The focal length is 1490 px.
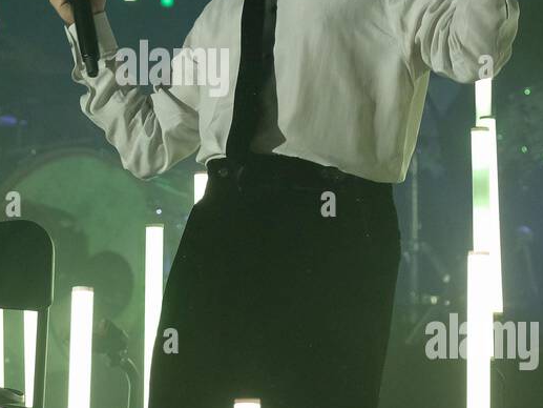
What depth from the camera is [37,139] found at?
194 inches

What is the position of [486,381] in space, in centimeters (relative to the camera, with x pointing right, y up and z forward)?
(30, -24, 210)

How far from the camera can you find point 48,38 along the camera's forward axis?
4.99 meters

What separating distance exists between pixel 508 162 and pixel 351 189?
239cm

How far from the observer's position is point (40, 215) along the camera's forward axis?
15.3 feet

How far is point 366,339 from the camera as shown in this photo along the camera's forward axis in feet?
7.54

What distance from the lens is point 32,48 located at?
4963mm

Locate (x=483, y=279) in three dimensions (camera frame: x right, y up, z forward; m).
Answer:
(0.29, -0.10, 2.06)

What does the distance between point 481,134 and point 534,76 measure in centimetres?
183

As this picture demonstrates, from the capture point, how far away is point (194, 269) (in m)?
2.37

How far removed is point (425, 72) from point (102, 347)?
70.6 inches

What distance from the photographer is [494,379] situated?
3.14 metres

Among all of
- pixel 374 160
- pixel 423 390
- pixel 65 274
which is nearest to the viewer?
pixel 374 160

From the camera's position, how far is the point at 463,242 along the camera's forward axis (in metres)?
4.90

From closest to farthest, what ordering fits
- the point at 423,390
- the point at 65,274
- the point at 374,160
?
the point at 374,160 → the point at 423,390 → the point at 65,274

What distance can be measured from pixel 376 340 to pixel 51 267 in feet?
3.79

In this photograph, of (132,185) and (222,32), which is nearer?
(222,32)

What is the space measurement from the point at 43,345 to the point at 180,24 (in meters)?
1.81

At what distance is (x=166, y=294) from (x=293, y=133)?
13.3 inches

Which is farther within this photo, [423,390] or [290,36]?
[423,390]

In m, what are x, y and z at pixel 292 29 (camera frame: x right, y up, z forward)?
(0.03, 0.28, 2.38)

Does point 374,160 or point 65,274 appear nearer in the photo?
point 374,160

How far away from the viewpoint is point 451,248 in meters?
4.89
